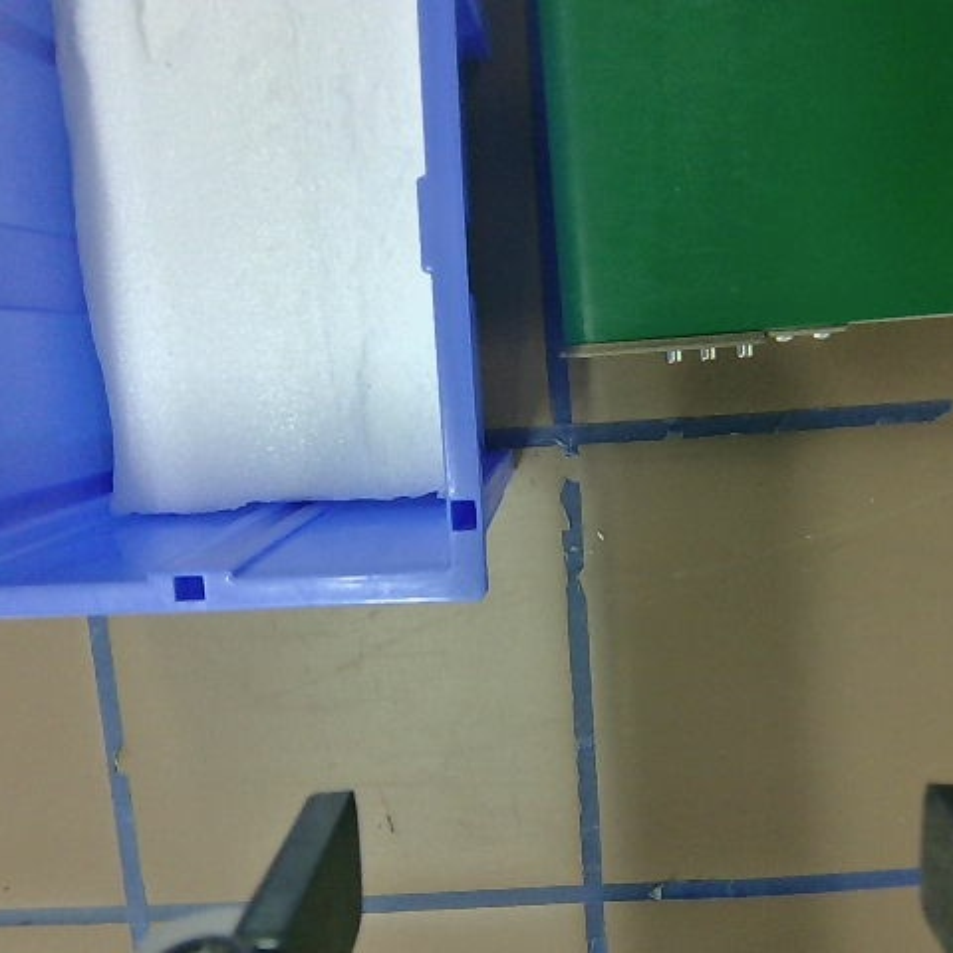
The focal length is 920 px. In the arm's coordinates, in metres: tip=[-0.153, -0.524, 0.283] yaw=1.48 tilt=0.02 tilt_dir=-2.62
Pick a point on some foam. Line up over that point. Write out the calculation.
Foam: at (249, 130)
Spot straight below the gripper: (597, 539)
Offset right in the image: about -0.147 m
Offset up in the image: about 0.186 m
Image right, in the arm's axes = (cos(yaw), sin(yaw)) = (cos(1.48), sin(1.48)) = (0.091, 0.996)
Image up, in the arm's axes = (-sin(yaw), cos(yaw)) = (-0.996, 0.091)
Move = offset right * image right + offset up * image up = -0.147 * (0.091, 0.996) + 0.186 * (-0.996, 0.091) = (-0.199, -0.129) m
Target = tip + move = (-0.153, -0.524) + (-0.199, -0.129) = (-0.352, -0.653) m
Length of the move = sqrt((-0.199)^2 + (-0.129)^2) = 0.237 m
Already lined up (within 0.02 m)? 0.237 >= 0.02, so no
